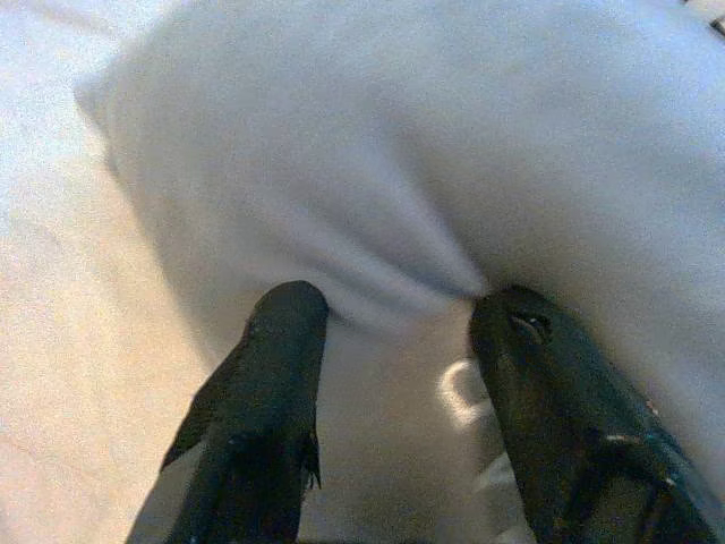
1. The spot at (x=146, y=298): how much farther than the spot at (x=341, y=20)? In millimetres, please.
That's about 135 mm.
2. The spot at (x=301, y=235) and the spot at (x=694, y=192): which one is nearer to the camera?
It looks like the spot at (x=694, y=192) is nearer.
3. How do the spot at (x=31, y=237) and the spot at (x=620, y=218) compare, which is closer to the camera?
Looks like the spot at (x=620, y=218).
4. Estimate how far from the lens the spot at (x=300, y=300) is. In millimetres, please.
I'd say 95 mm.
